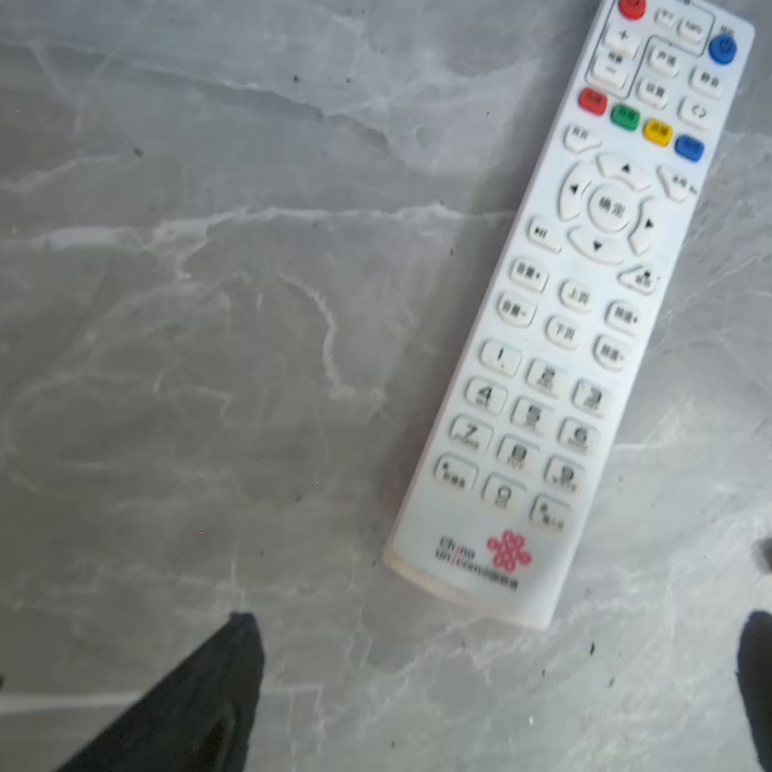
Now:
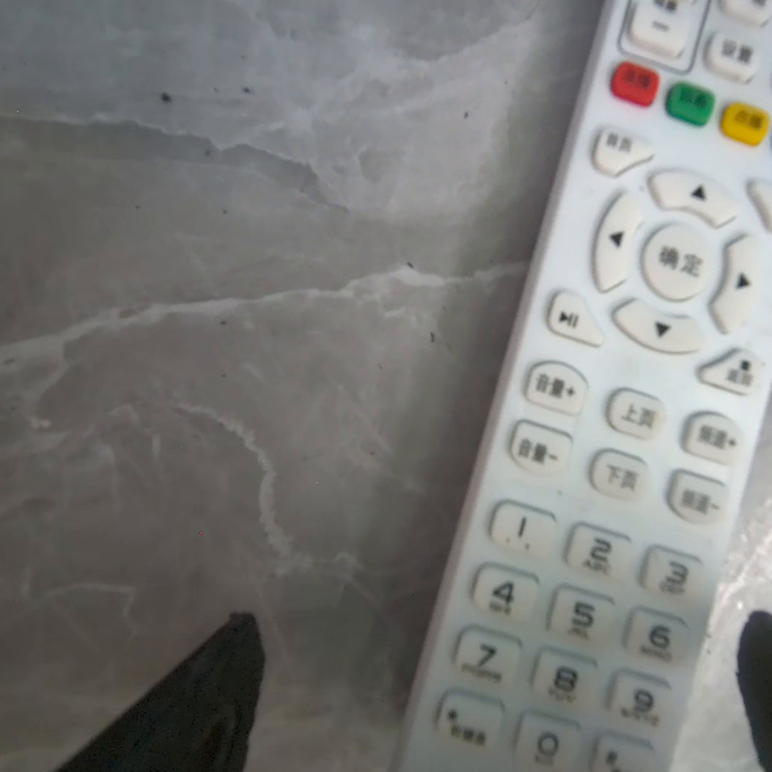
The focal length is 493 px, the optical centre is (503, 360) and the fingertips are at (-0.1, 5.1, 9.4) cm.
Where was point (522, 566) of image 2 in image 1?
[497, 380]
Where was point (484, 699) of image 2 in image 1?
[466, 461]
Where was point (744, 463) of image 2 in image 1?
[643, 336]
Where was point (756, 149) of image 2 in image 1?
[663, 148]
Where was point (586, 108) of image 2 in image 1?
[562, 112]
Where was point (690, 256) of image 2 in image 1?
[618, 204]
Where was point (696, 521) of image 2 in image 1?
[610, 368]
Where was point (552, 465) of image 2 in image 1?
[522, 319]
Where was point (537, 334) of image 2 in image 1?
[520, 241]
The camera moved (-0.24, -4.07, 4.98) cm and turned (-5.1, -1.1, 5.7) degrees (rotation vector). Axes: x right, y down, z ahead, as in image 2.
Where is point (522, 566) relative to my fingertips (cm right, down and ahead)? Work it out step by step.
In image 1: (497, 380)
Lens distortion: small
Without the rotation = (497, 380) rotated by (5.1, 1.1, -5.7) degrees = (506, 336)
Disparity in y = 336 − 566 = -230 px
Pixels from centre = 336 − 360 = -24 px
Depth = (focal length × move down − pixels from centre × move ahead) ÷ disparity = (493 × (-4.07) − (-24) × 4.98) ÷ (-230) = (-2006.51 − (-119.52)) ÷ (-230) = -1886.99 ÷ (-230) = 8.2 cm
Right of the camera ≈ 0.3 cm
Down from the camera ≈ 3.2 cm
Offset = (right, down, depth) − fingertips = (0.3, 3.2, 8.2) − (-0.1, 5.1, 9.4) = (0.4, -1.9, -1.2) cm
Between the fingers? no
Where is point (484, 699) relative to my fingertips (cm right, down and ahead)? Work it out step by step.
In image 1: (466, 461)
Lens distortion: small
Without the rotation = (466, 461) rotated by (5.1, 1.1, -5.7) degrees = (484, 419)
Disparity in y = 419 − 699 = -280 px
Pixels from centre = 419 − 360 = 59 px
Depth = (focal length × move down − pixels from centre × move ahead) ÷ disparity = (493 × (-4.07) − 59 × 4.98) ÷ (-280) = (-2006.51 − 293.82) ÷ (-280) = -2300.33 ÷ (-280) = 8.2 cm
Right of the camera ≈ -0.3 cm
Down from the camera ≈ 5.3 cm
Offset = (right, down, depth) − fingertips = (-0.3, 5.3, 8.2) − (-0.1, 5.1, 9.4) = (-0.2, 0.2, -1.2) cm
Between the fingers? yes
